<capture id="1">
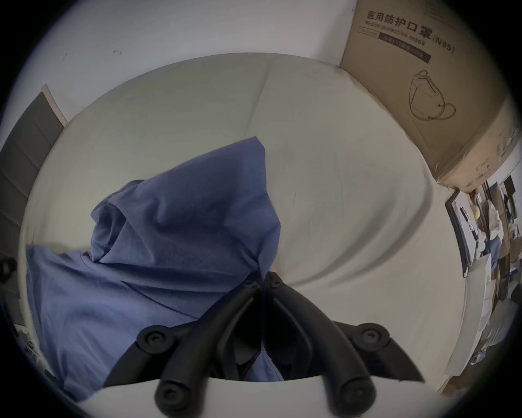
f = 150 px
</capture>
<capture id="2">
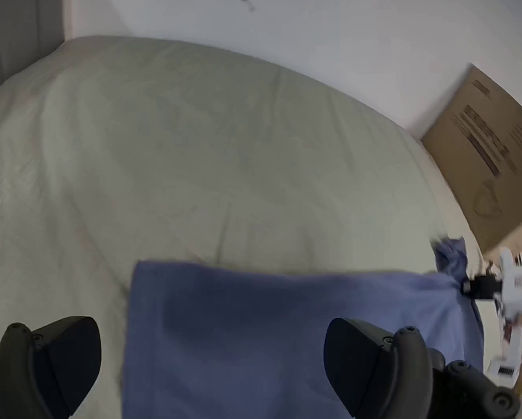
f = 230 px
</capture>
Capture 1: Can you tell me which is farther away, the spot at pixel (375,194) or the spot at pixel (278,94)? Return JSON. {"estimate": "spot at pixel (278,94)"}
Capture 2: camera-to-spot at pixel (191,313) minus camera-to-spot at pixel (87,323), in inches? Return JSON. {"estimate_in": 3.3}
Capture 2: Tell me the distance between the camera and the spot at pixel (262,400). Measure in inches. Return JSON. {"estimate_in": 5.1}
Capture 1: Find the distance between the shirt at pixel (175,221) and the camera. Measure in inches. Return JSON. {"estimate_in": 4.6}
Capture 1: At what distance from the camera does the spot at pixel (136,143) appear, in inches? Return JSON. {"estimate_in": 6.0}
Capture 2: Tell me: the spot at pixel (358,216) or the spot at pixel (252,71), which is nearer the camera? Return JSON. {"estimate": "spot at pixel (358,216)"}
